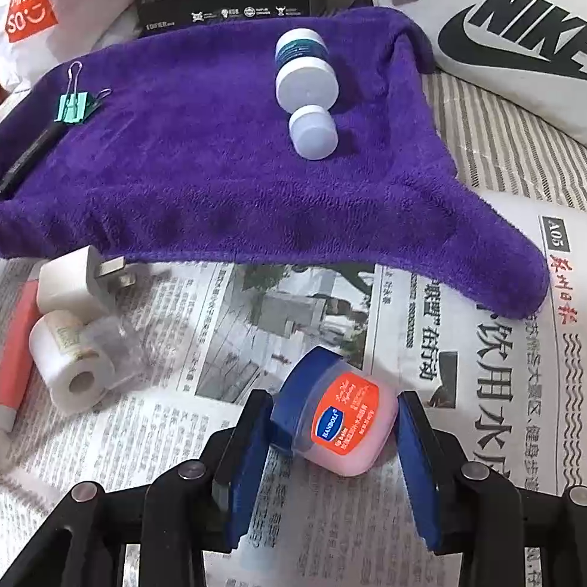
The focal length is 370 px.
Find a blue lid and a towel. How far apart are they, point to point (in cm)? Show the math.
Blue lid: pixel (318, 360), depth: about 11.5 cm
Towel: pixel (185, 166), depth: about 18.0 cm
Gap in the image plane: about 12.2 cm
Depth gap = 18.0 - 11.5 = 6.5 cm
Straight-line distance = sqrt(gap in the image plane^2 + depth gap^2) = sqrt(12.2^2 + 6.5^2) = 13.8 cm
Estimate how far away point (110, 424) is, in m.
0.12
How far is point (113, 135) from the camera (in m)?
0.20
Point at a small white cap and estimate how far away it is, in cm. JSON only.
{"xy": [312, 123], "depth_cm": 16.4}
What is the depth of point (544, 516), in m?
0.06
